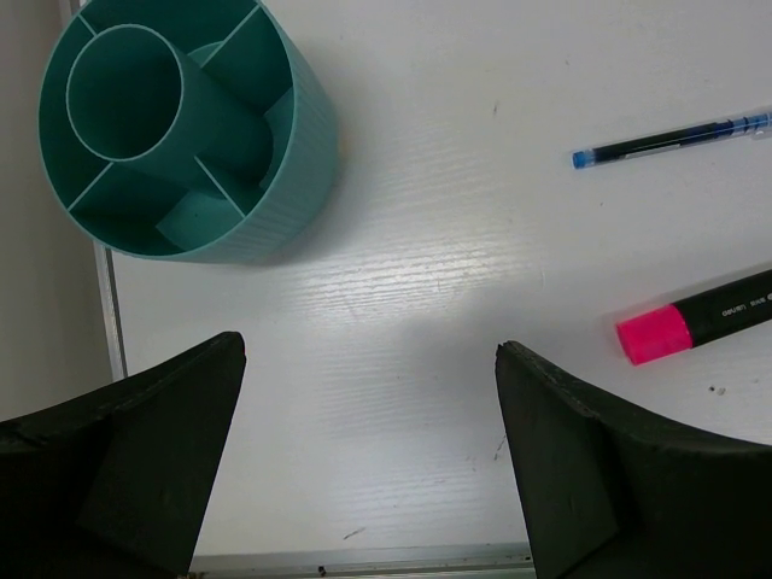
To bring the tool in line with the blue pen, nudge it right.
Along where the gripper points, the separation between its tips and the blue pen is 16.2 cm.
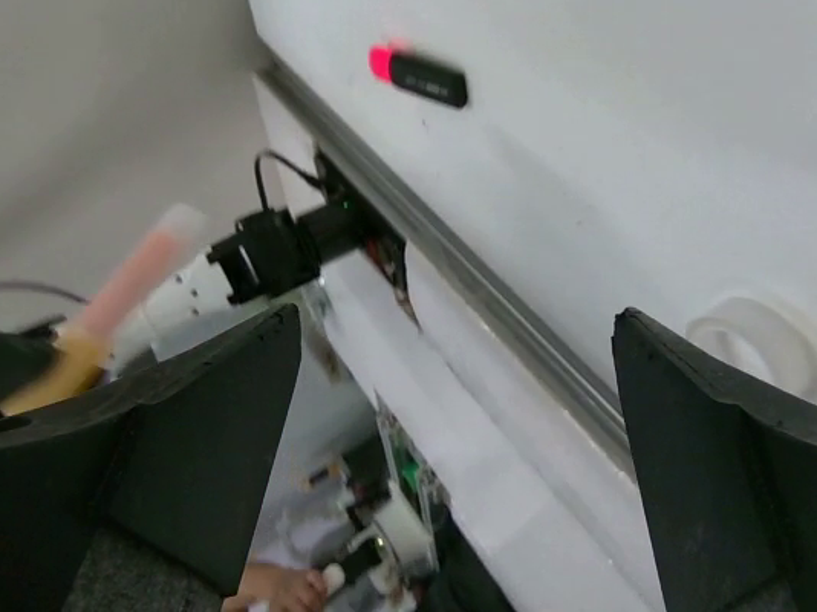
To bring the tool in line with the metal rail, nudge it right.
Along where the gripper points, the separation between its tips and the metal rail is 14.3 cm.
